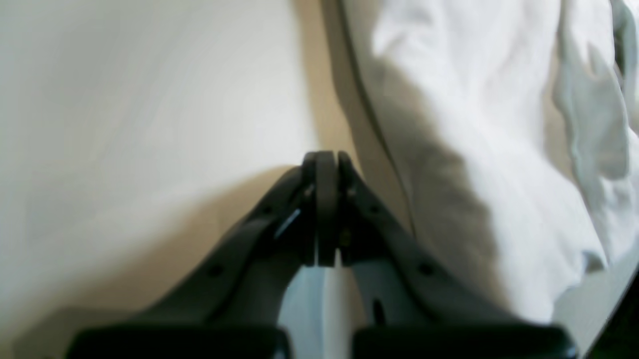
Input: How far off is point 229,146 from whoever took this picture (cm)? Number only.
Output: 12.6
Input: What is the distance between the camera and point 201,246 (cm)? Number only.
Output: 11.9
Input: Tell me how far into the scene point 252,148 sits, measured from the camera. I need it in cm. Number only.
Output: 13.0
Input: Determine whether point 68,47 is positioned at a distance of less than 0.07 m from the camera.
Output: no
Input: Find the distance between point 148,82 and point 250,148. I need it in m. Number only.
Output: 0.051
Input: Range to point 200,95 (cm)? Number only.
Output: 12.3
